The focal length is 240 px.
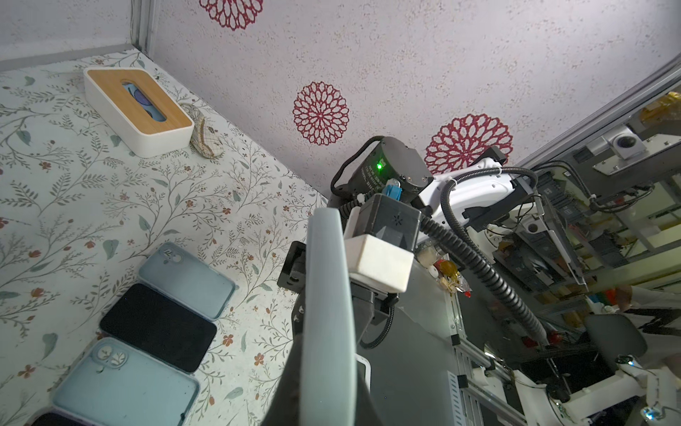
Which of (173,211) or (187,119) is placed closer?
(173,211)

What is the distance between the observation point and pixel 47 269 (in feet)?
1.08

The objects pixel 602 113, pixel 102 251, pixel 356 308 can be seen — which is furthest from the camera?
pixel 602 113

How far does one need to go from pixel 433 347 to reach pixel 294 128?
2.439 feet

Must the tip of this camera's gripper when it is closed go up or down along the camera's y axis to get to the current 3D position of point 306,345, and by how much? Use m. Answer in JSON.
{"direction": "up", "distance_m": 0.019}

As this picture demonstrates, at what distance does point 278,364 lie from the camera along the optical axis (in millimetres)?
432

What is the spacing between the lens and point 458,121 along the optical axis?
623 millimetres

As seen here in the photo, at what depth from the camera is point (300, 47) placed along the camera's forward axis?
24.35 inches

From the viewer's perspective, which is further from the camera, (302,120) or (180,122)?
(302,120)

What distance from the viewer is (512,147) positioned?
0.62 m

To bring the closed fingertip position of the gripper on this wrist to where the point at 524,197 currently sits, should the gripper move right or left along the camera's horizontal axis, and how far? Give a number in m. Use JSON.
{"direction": "right", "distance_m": 0.320}

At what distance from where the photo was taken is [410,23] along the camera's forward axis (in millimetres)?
535

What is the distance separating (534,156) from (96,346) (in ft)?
3.11

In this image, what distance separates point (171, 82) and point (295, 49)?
0.35 metres

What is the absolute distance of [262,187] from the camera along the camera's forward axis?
0.65m

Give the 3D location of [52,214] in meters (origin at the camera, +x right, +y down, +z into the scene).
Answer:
(-0.411, 0.004, 0.365)

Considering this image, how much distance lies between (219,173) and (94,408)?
1.419 feet

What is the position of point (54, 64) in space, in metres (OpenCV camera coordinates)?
(-0.562, -0.292, 0.503)

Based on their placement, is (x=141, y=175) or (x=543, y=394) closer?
(x=141, y=175)

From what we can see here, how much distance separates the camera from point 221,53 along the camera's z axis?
67.7 cm

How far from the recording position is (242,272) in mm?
486

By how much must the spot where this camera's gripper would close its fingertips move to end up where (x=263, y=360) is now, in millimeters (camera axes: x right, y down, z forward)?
(-100, 195, 327)

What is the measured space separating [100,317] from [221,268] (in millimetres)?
178

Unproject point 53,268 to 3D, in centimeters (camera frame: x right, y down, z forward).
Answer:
(-37.4, 7.5, 33.4)

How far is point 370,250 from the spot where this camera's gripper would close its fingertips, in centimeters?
5.3

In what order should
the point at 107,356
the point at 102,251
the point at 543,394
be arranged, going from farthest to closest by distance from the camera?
the point at 543,394
the point at 102,251
the point at 107,356

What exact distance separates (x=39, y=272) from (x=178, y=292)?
171 mm
